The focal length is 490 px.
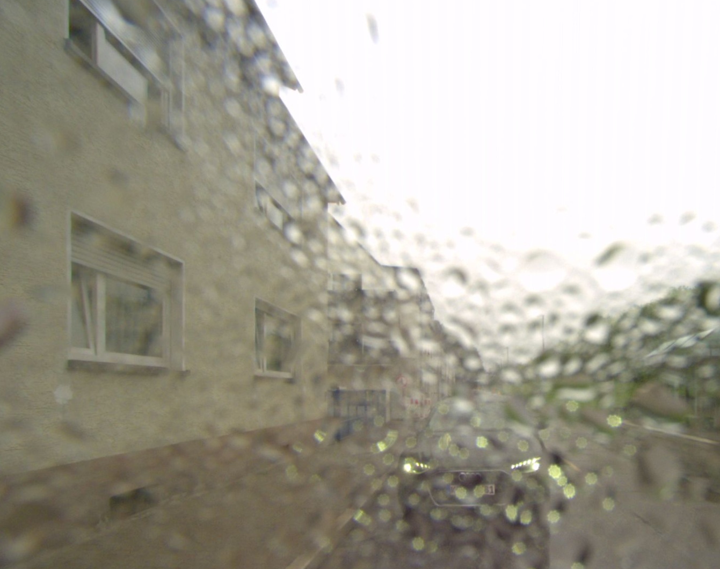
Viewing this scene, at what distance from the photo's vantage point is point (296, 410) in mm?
10630

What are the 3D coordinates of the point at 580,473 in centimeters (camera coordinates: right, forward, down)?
(417, 823, 351)

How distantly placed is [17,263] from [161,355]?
2.26 m

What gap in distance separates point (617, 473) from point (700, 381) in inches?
392

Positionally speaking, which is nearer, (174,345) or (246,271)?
(174,345)

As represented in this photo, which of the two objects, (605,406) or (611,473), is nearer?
(611,473)

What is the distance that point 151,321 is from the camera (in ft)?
23.5

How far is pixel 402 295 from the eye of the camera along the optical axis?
97.2ft

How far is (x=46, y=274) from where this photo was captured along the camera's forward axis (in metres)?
5.10

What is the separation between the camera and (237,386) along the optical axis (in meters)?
8.22

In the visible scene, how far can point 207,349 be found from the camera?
7.45 metres

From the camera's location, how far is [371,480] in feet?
27.3

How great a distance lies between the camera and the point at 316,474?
29.8 feet

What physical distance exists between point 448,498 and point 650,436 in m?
12.2

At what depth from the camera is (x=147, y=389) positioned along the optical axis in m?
6.12

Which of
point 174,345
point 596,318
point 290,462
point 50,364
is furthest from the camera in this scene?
point 596,318

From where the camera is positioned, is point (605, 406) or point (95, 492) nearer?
point (95, 492)

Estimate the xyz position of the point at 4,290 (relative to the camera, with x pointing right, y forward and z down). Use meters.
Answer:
(-2.69, 4.67, 0.13)

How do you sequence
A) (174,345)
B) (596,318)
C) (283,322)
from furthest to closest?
1. (596,318)
2. (283,322)
3. (174,345)

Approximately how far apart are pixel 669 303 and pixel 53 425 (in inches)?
877

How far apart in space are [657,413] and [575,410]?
716cm

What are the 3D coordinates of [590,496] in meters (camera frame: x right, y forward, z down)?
(3.42, 6.34, 3.10)

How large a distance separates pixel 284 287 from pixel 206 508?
4.94m
